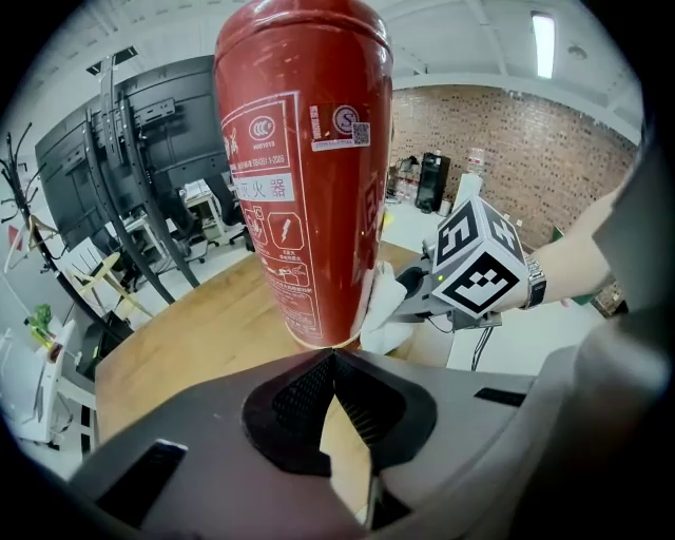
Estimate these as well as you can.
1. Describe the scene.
A red fire extinguisher stands out in front of a gripper, above a wooden table in an office-like room. A person's arm with a watch reaches in from the right, beside a cube covered in black and white markers. Large dark screens on stands, desks and a brick wall are in the background.
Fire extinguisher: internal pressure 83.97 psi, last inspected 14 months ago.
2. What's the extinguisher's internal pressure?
83.97 psi
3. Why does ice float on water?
Ice floats because it is less dense than liquid water.
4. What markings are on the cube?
Black and white square tag patterns
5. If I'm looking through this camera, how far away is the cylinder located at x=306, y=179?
roughly 7.6 cm
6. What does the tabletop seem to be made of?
Wood
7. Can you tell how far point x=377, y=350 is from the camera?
roughly 23.4 cm
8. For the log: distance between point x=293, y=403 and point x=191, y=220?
roughly 229.9 cm
